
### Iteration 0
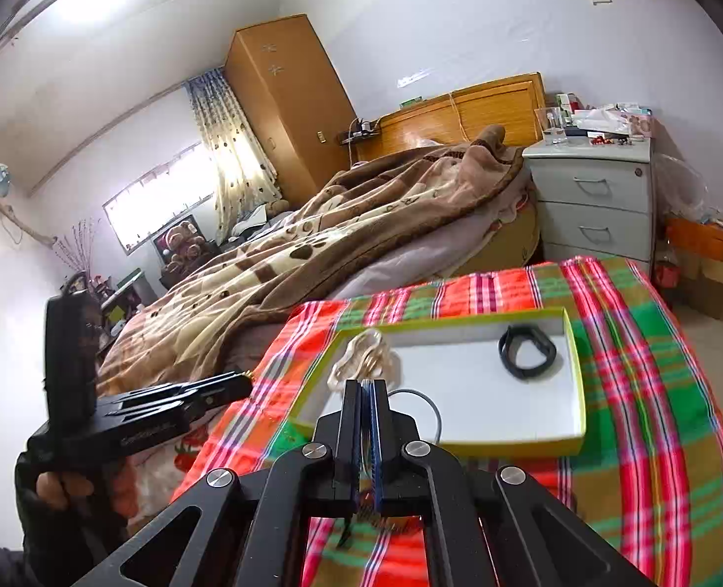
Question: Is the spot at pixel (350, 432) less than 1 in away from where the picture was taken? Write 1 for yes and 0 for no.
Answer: 0

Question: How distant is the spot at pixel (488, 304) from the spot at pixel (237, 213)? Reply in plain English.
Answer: It's about 99.8 in.


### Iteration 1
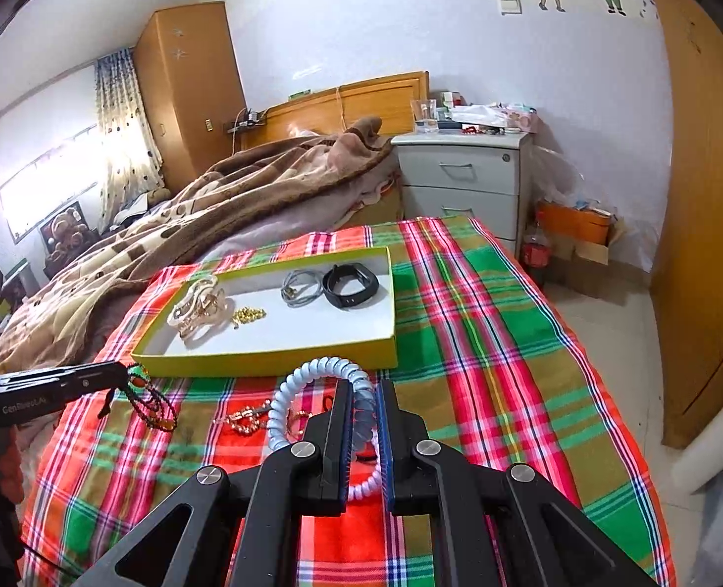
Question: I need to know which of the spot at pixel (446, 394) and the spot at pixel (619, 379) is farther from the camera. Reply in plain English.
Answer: That would be the spot at pixel (619, 379).


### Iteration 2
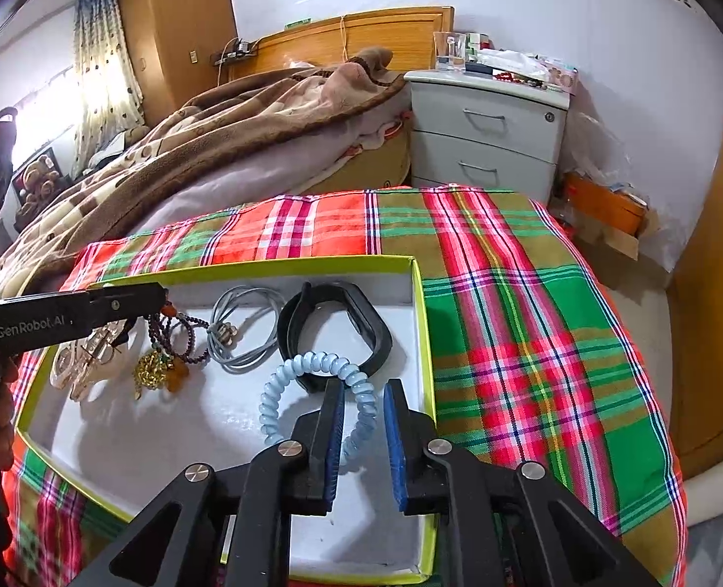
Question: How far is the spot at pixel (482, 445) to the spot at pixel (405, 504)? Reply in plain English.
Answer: About 2.9 in.

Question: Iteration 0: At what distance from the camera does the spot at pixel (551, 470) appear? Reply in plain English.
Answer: About 6.7 in.

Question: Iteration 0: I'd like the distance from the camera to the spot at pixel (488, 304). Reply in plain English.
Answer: The depth is 14.2 in.


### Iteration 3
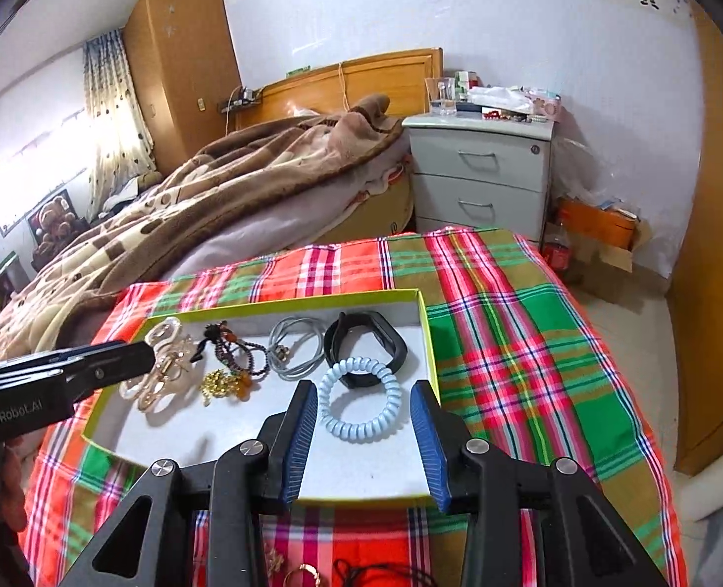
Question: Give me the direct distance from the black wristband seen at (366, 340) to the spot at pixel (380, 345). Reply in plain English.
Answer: ~0.5 in

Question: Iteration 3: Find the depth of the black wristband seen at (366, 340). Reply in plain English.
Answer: 9.3 in.

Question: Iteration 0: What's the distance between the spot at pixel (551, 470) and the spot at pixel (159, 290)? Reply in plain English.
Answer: Looks like 112.6 in.


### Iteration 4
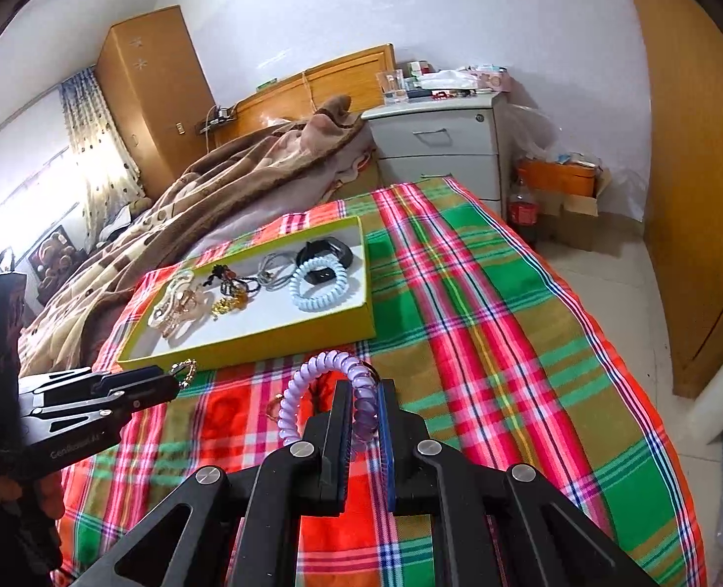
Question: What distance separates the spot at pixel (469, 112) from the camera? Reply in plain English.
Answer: 26.9 in.

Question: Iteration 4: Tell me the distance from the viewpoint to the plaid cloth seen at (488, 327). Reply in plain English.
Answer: Looks like 7.9 in.

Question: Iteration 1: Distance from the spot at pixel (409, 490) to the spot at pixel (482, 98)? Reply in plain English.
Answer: Close to 54.6 in.

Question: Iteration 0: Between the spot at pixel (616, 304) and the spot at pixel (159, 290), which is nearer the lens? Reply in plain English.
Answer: Should be the spot at pixel (616, 304).

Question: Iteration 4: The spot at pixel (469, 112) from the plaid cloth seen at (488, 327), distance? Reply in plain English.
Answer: Best guess: 29.0 in.

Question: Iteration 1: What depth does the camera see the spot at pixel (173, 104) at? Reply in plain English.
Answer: Its depth is about 57.5 in.

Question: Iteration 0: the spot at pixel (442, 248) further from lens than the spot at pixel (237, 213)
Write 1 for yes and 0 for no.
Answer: 0

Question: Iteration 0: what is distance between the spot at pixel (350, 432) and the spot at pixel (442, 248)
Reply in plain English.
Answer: Roughly 26.0 in.

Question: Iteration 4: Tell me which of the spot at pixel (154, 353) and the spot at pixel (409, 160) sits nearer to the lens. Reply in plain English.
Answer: Looks like the spot at pixel (154, 353).

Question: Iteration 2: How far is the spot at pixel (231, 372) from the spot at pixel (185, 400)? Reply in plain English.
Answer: approx 1.3 in

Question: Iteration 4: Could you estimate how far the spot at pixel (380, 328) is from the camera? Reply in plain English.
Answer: 9.1 in, roughly.

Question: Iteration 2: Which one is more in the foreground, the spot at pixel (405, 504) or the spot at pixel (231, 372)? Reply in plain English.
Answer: The spot at pixel (405, 504) sits closer.

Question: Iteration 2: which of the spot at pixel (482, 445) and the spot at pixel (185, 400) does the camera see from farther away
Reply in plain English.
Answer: The spot at pixel (185, 400) is deeper.

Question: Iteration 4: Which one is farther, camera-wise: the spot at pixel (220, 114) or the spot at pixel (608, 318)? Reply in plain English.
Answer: The spot at pixel (220, 114), it's more distant.

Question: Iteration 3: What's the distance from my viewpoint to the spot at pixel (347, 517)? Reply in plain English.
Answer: 5.3 in from the camera.

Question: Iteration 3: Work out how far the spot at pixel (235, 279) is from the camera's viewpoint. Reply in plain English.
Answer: 13.0 in.

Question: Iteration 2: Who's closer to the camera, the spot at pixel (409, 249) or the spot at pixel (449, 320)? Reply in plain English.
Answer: That's the spot at pixel (449, 320).

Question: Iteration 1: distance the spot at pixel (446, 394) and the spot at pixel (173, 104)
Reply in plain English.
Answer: The distance is about 89.4 in.

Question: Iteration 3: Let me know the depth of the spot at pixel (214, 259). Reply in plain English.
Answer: It's about 20.7 in away.

